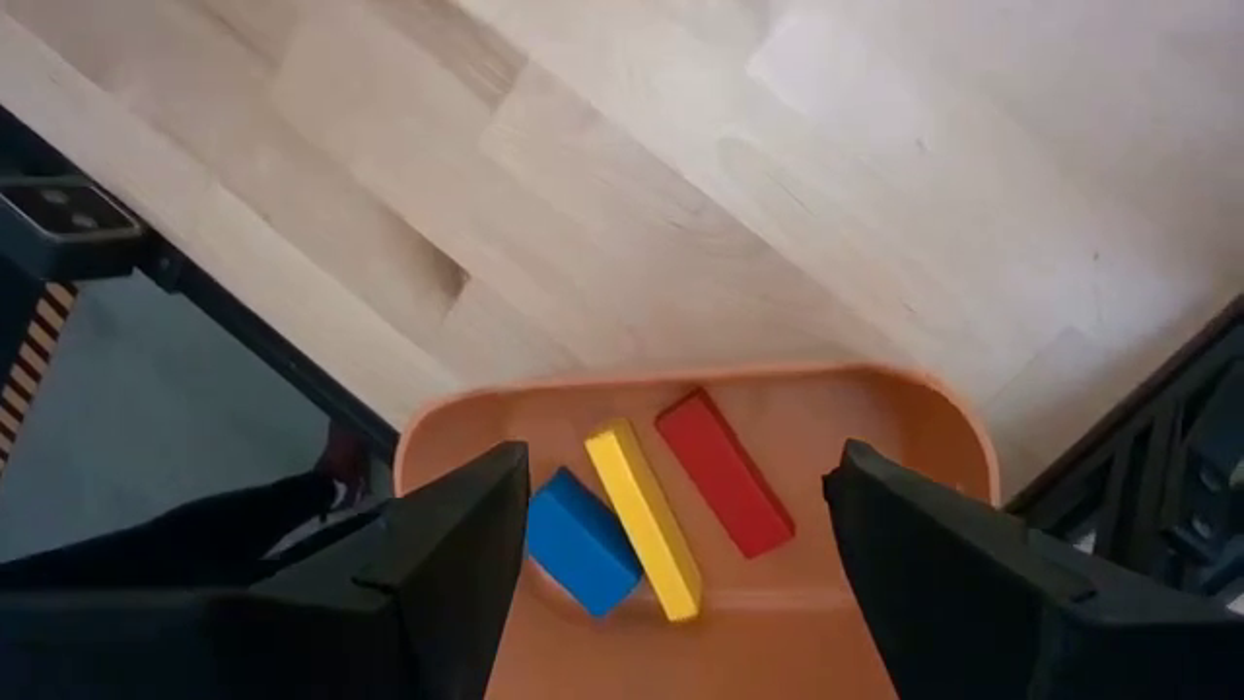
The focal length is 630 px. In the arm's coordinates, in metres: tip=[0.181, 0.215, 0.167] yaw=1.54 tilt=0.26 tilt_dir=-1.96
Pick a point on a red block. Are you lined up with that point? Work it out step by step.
Red block: at (722, 473)
Going straight down, the gripper lands at: (747, 292)
Offset right in the image ≈ -0.006 m
Offset up in the image ≈ -0.077 m
Image right, in the arm's axes = (cos(yaw), sin(yaw)) = (cos(1.54), sin(1.54)) = (0.031, 1.000)
Image up, in the arm's axes = (-sin(yaw), cos(yaw)) = (-1.000, 0.031)
Move = offset right · image right + offset up · image up = -0.006 · (0.031, 1.000) + (-0.077) · (-1.000, 0.031) = (0.077, -0.008) m
New position = tip + move = (0.181, 0.215) + (0.077, -0.008) = (0.258, 0.207) m
Length of the move = √(0.077² + (-0.008)²) = 0.077 m
Lined up (within 0.02 m)? 0.077 ≥ 0.02, so no
